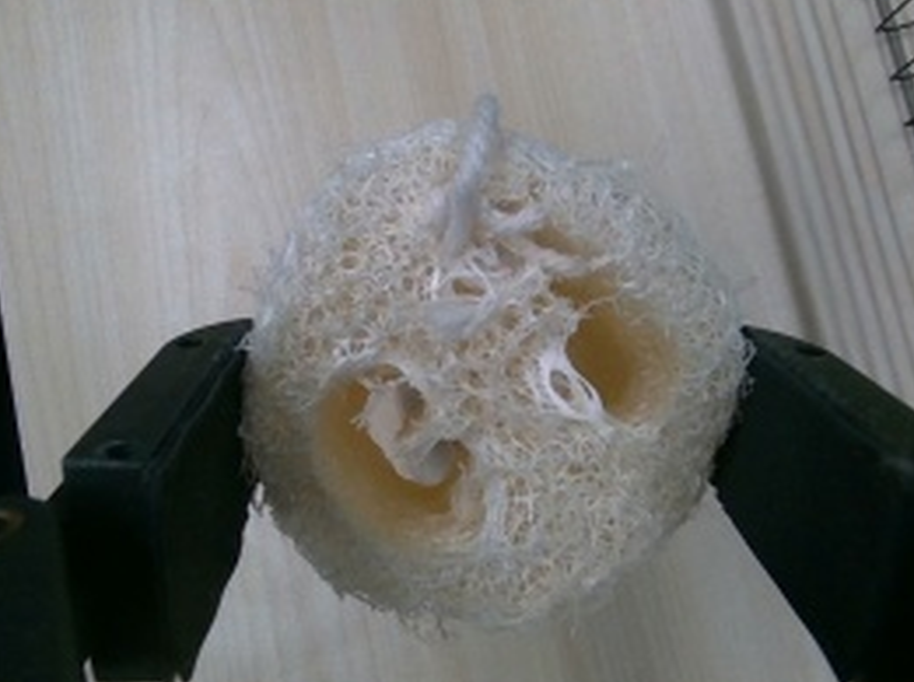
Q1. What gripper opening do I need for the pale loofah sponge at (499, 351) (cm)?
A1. From the image, the width of the pale loofah sponge at (499, 351) is estimated at 5.1 cm.

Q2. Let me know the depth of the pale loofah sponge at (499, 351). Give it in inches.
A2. Looking through the camera, the pale loofah sponge at (499, 351) is about 3.0 in away.

